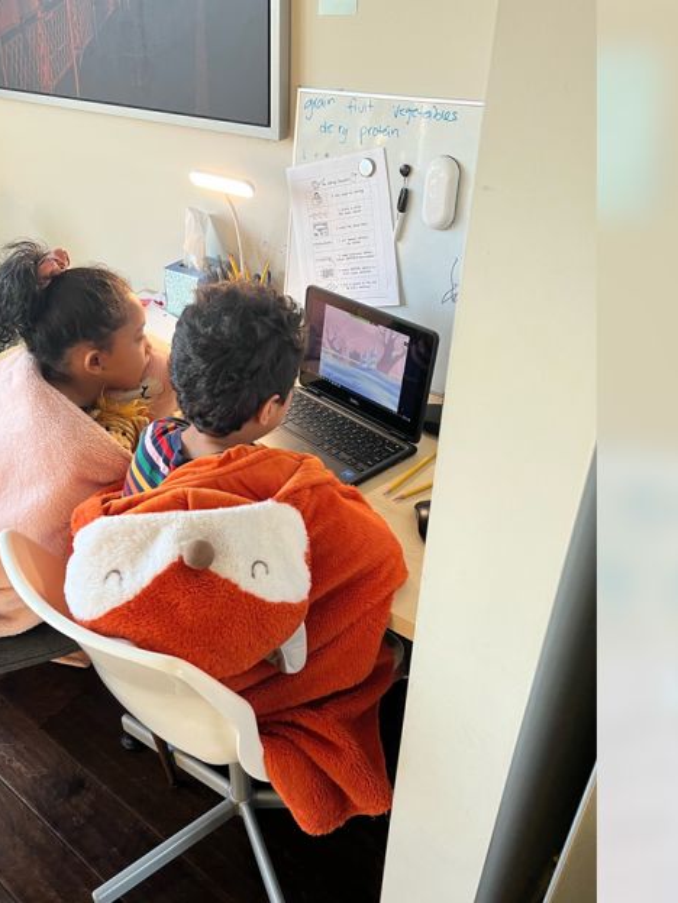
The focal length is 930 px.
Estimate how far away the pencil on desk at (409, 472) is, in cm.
151.4
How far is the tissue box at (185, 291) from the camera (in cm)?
205.7
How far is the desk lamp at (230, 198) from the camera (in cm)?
198.2
